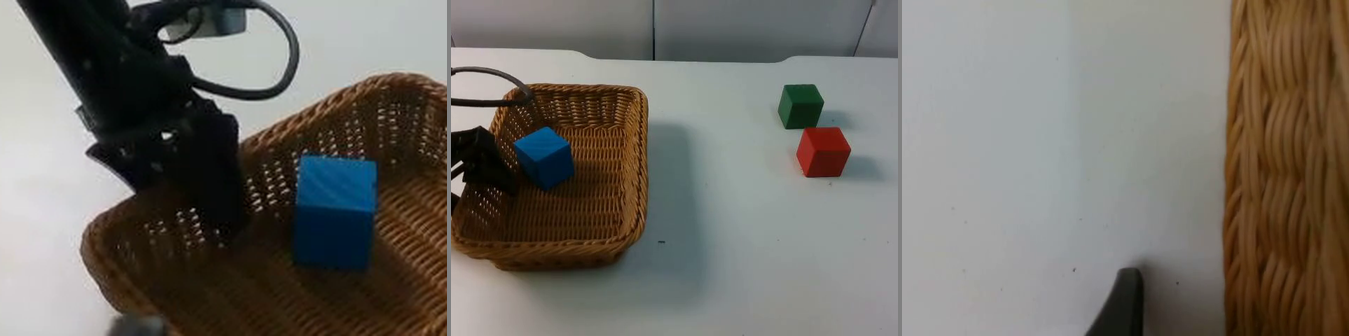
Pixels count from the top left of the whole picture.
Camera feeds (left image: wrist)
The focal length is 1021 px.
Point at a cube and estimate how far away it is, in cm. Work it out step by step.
Pixel: (335, 207)
Endpoints: (331, 267), (340, 157)
Apparent size = √((340 - 331)² + (267 - 157)²) = 110 px
Physical size ≈ 7.1 cm
Distance = focal length × physical size / apparent size = 1021 × 7.1 / 110 = 65.9 cm
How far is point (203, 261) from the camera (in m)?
0.664
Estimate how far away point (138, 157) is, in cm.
60.6
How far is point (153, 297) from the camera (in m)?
0.641
